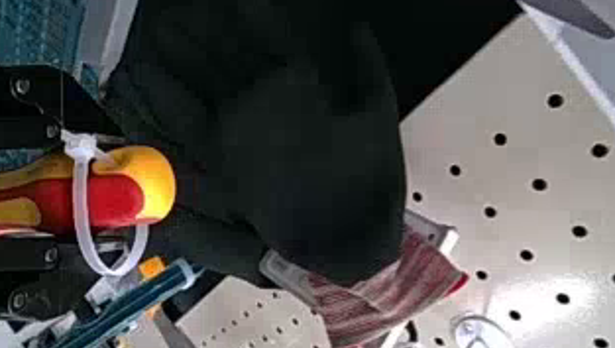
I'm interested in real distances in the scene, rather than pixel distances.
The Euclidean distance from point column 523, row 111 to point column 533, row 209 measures 5.1 cm.
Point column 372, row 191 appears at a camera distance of 21.3 cm.
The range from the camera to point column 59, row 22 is 22.3 cm.
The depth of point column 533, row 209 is 21.9 cm.
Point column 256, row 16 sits 24.7 cm from the camera.
